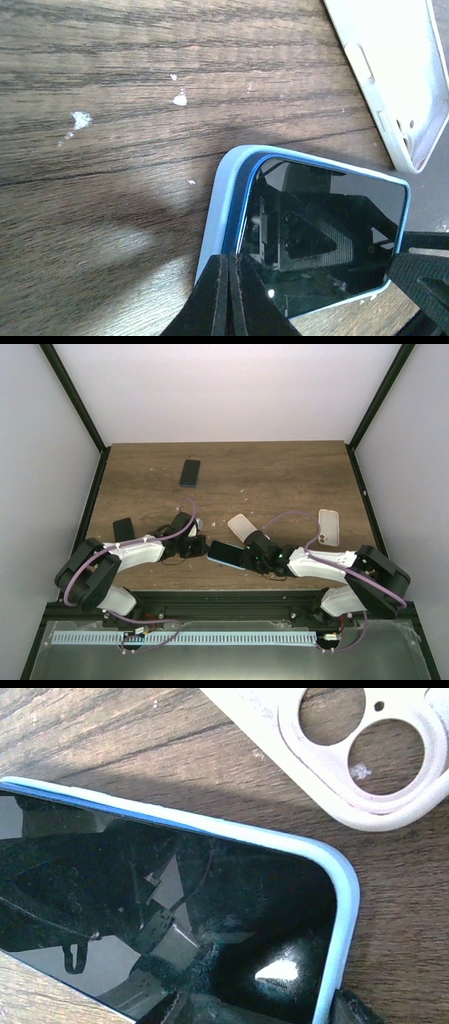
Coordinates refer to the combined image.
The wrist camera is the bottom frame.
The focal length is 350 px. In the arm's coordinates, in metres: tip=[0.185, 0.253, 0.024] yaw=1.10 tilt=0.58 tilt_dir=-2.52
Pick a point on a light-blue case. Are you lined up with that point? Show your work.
Light-blue case: pixel (347, 907)
Spot straight below the gripper: (260, 1014)
Gap right in the image ≈ 0.022 m
Gap up in the image ≈ 0.031 m
Image right, in the arm's axes = (cos(yaw), sin(yaw)) = (cos(1.10), sin(1.10)) = (0.454, 0.891)
Image up, in the arm's axes = (-sin(yaw), cos(yaw)) = (-0.891, 0.454)
Move = gap right × image right + gap up × image up = 0.022 × (0.454, 0.891) + 0.031 × (-0.891, 0.454) = (-0.018, 0.034) m
New position = tip + move = (0.185, 0.253) + (-0.018, 0.034) = (0.167, 0.287) m
Length of the move = √((-0.018)² + 0.034²) = 0.038 m
Lined up (within 0.02 m)? 0.038 ≥ 0.02, so no
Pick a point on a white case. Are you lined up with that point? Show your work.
White case: pixel (374, 734)
Spot straight below the gripper: (260, 1014)
Gap right in the image ≈ 0.024 m
Gap up in the image ≈ 0.070 m
Image right, in the arm's axes = (cos(yaw), sin(yaw)) = (cos(1.10), sin(1.10)) = (0.454, 0.891)
Image up, in the arm's axes = (-sin(yaw), cos(yaw)) = (-0.891, 0.454)
Move = gap right × image right + gap up × image up = 0.024 × (0.454, 0.891) + 0.070 × (-0.891, 0.454) = (-0.051, 0.053) m
New position = tip + move = (0.185, 0.253) + (-0.051, 0.053) = (0.134, 0.306) m
Length of the move = √((-0.051)² + 0.053²) = 0.074 m
Lined up (within 0.02 m)? 0.074 ≥ 0.02, so no
